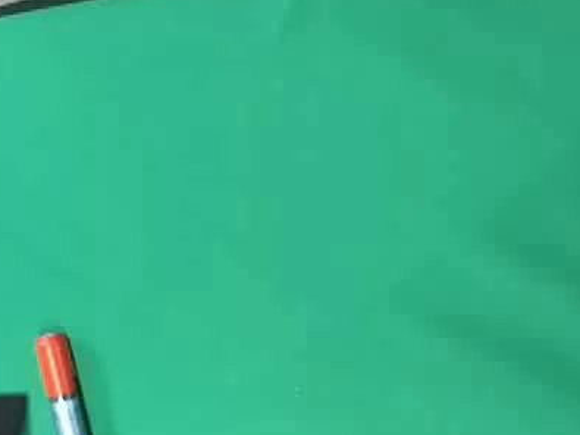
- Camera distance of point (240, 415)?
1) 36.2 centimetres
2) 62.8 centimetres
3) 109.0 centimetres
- 2) 62.8 centimetres
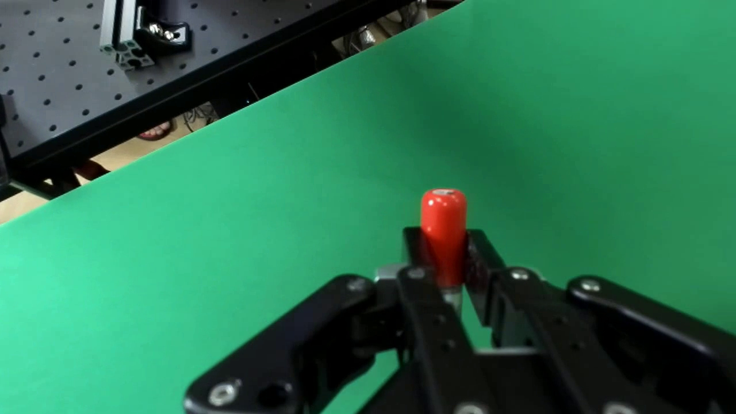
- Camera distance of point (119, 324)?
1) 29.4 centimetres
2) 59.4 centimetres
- 1) 29.4 centimetres
